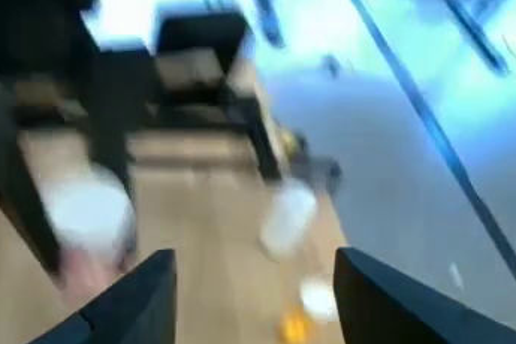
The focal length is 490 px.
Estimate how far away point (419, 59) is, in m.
2.652
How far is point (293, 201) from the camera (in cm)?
37.7
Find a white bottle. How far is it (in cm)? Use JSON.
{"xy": [292, 213], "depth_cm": 37.4}
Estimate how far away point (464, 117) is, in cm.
239.4
